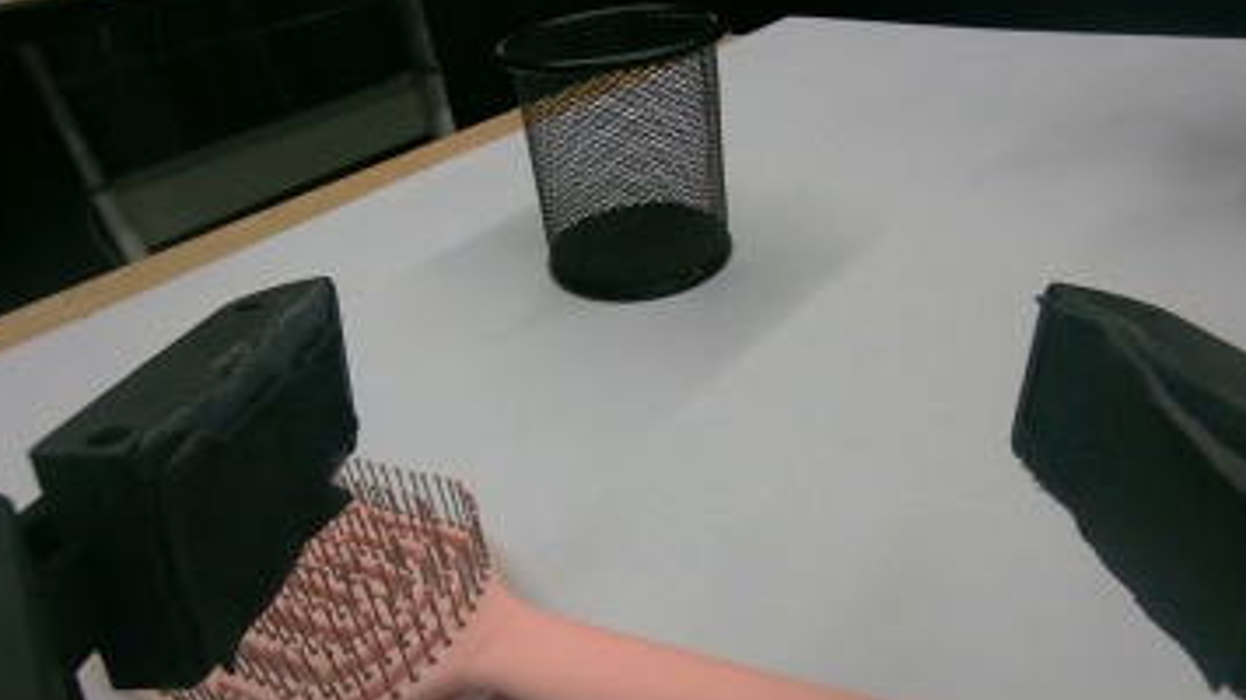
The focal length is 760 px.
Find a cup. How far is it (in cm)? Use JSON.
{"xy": [610, 68], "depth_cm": 26.2}
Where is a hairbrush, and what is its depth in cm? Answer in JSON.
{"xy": [393, 631], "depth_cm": 17.8}
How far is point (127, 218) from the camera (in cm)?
144.7
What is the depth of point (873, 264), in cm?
32.0
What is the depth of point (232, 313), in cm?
8.3
